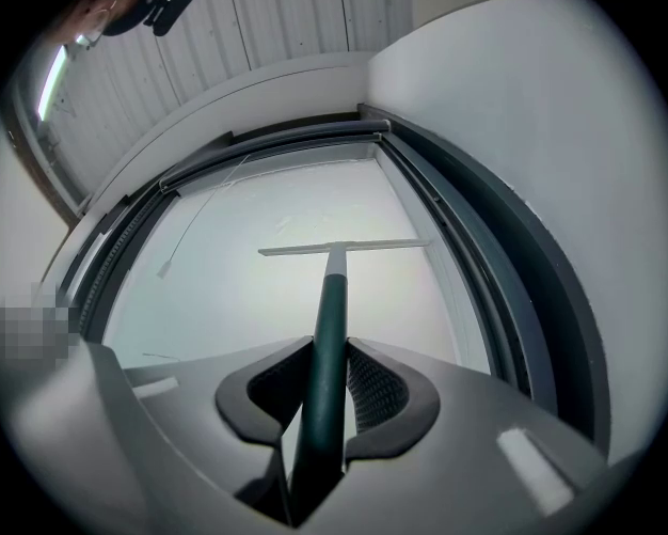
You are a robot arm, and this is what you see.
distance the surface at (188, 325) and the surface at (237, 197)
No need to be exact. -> About 14 inches.
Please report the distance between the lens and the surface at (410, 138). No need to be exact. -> About 11 inches.
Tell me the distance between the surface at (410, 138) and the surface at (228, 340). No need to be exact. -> About 19 inches.
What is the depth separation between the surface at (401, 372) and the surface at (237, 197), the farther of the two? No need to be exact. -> About 13 inches.
